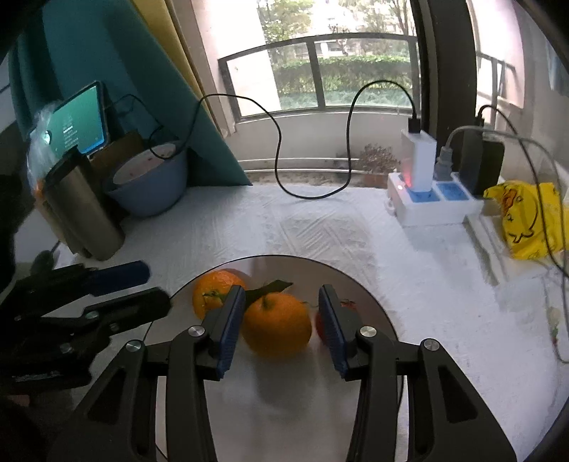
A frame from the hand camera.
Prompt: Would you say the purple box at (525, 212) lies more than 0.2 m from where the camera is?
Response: This image doesn't seem to have a purple box in it.

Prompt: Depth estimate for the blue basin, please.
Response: 0.26 m

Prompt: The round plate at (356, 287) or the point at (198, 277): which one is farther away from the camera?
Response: the point at (198, 277)

